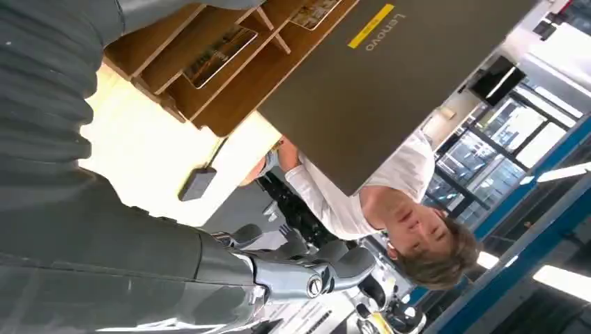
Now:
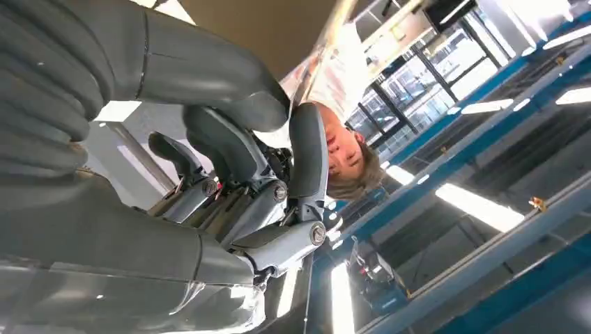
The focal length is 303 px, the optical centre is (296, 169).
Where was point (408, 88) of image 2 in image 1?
[465, 163]
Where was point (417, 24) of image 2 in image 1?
[465, 102]
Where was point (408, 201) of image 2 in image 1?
[500, 289]
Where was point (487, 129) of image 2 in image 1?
[578, 196]
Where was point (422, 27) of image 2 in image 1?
[472, 104]
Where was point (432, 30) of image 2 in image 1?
[482, 105]
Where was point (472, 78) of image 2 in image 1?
[539, 144]
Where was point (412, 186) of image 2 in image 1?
[500, 270]
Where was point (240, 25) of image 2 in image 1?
[323, 127]
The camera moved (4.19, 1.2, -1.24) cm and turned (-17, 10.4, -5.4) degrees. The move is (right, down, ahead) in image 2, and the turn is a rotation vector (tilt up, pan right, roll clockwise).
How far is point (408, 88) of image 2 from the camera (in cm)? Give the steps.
Same point in image 1: (465, 163)
Lens distortion: small
With the camera's turn undone = (465, 163) rotated by (17, -10.4, 5.4) degrees = (408, 87)
Disparity in y = 87 - 88 = -1 px, too small to triangulate
Depth ≈ 567.8 cm
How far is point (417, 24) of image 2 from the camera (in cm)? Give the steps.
Same point in image 1: (465, 102)
Lens distortion: small
With the camera's turn undone = (465, 102) rotated by (17, -10.4, 5.4) degrees = (422, 24)
Disparity in x = 422 - 417 = 5 px, too small to triangulate
Depth ≈ 270.8 cm
